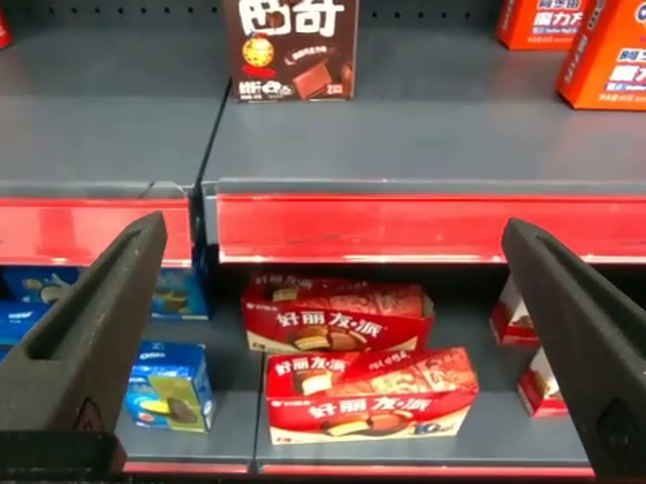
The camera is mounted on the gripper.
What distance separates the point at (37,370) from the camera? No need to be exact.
7 centimeters
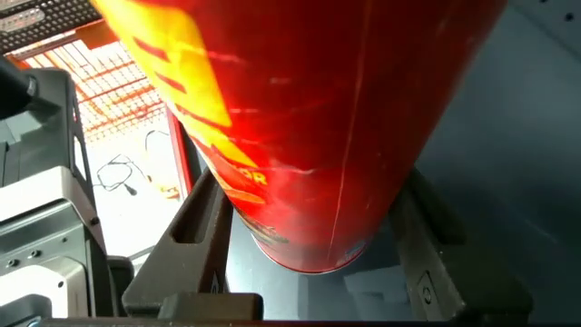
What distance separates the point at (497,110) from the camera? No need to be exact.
22 centimeters
